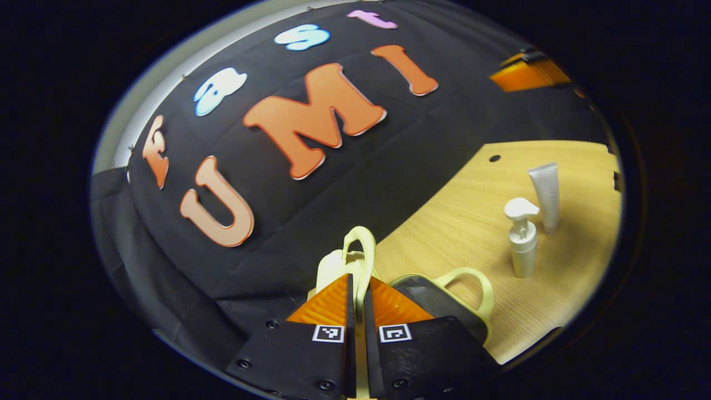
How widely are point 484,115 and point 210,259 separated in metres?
1.333

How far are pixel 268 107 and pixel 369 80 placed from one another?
343mm

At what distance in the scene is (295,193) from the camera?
52.3 cm

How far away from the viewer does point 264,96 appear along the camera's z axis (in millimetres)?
395

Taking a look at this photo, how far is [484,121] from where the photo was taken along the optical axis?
54.8cm

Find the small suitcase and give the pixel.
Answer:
(439, 303)

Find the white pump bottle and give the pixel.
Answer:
(522, 239)

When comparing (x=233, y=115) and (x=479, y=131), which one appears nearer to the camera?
(x=233, y=115)

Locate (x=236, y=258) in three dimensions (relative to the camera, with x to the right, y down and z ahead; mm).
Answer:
(-444, 233, 528)

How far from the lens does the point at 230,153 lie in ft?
1.398

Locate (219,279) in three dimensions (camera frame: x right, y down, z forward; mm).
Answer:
(-576, 364, 527)

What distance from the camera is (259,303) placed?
0.572 meters

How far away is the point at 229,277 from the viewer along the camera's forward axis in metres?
0.537

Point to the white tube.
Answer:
[545,194]

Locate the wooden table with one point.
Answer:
[466, 222]

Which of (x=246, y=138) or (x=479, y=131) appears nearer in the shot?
(x=246, y=138)

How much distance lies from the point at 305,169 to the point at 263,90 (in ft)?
1.088

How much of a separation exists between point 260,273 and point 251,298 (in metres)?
0.176

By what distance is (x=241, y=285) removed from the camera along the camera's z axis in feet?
1.823

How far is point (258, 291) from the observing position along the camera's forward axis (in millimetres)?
575
